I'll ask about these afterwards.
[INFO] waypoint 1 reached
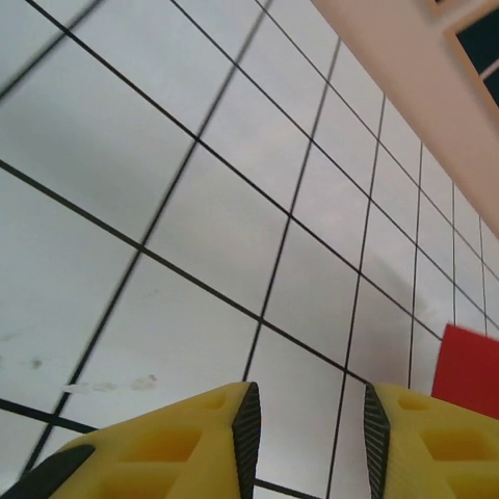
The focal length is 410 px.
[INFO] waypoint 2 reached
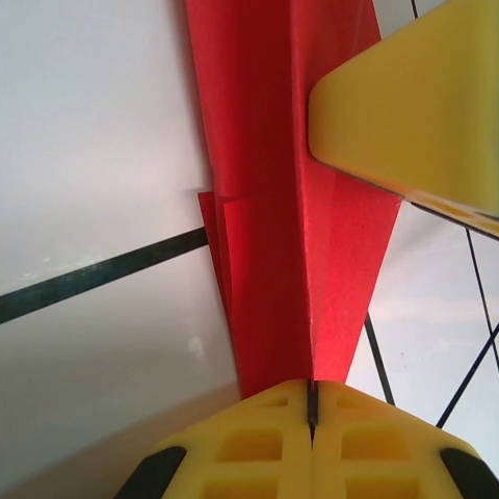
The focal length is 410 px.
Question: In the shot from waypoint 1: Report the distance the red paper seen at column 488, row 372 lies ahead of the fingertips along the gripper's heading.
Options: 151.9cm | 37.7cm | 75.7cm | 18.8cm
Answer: 18.8cm

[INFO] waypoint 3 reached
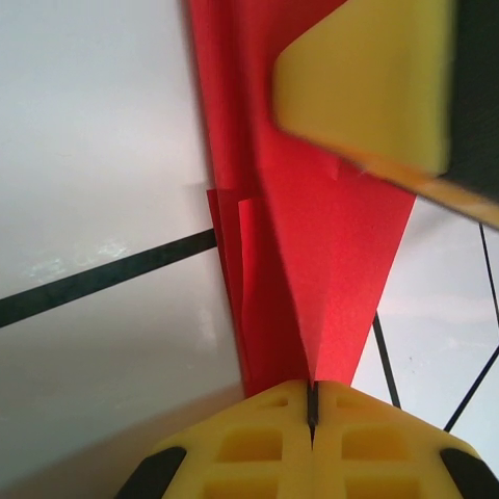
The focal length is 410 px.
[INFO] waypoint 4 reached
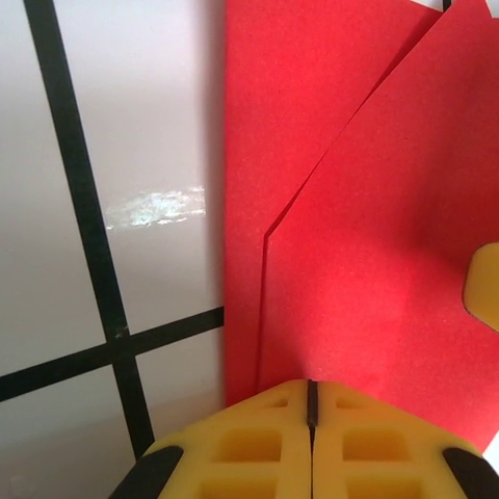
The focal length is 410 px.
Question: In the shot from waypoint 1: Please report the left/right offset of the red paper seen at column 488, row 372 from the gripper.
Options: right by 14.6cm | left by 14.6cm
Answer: right by 14.6cm

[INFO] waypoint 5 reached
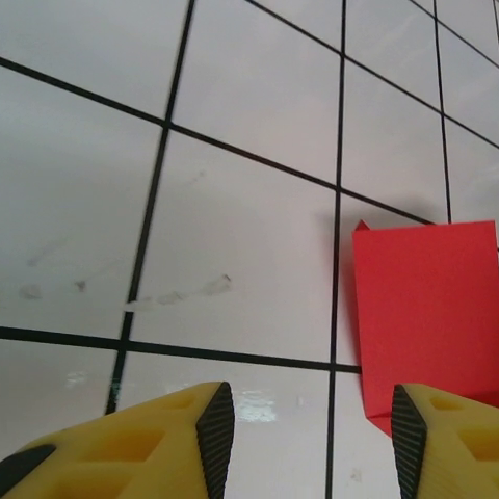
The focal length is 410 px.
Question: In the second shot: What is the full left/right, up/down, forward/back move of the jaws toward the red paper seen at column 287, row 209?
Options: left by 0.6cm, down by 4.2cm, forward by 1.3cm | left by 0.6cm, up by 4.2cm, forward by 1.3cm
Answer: left by 0.6cm, up by 4.2cm, forward by 1.3cm

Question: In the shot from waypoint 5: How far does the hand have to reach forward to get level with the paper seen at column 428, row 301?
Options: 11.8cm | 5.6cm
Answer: 11.8cm

